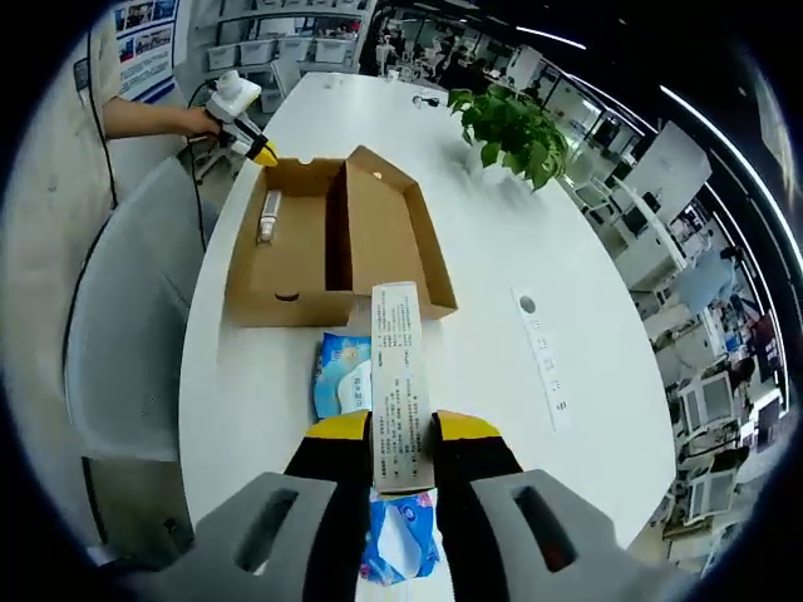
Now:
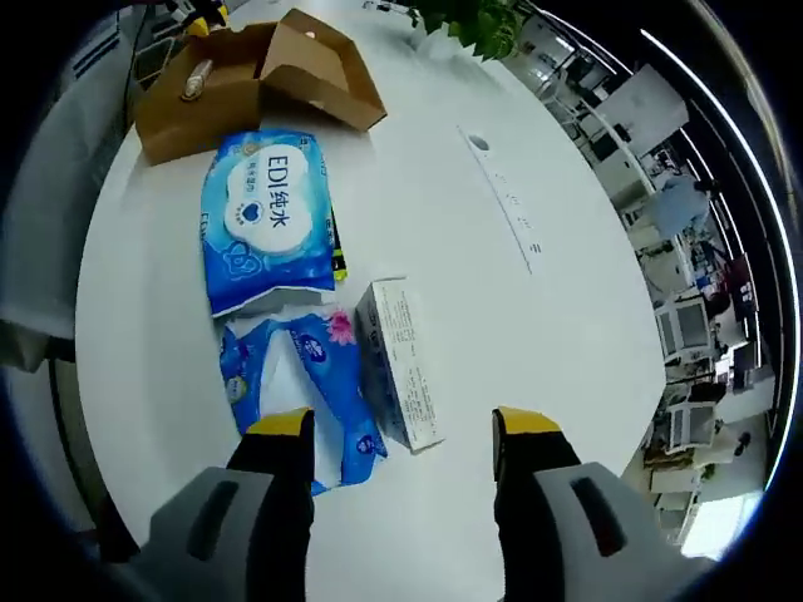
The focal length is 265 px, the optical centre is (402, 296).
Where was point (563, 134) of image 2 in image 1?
[601, 250]
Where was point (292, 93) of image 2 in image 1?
hidden
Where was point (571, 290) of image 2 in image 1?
[585, 432]
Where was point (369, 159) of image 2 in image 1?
[440, 349]
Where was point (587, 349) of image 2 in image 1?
[591, 476]
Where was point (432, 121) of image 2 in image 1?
[489, 287]
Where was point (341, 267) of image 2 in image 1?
hidden
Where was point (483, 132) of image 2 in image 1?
[532, 288]
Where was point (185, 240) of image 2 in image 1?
[296, 418]
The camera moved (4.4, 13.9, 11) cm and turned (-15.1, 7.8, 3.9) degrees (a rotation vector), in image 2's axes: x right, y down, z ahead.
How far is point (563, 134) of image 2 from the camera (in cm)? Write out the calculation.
Same point in image 1: (601, 250)
Lens distortion: too large to triangulate
Depth by eye ~ 65.9 cm
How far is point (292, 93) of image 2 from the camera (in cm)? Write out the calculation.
Same point in image 1: hidden, so can't triangulate
Depth by eye ~ 19.5 cm
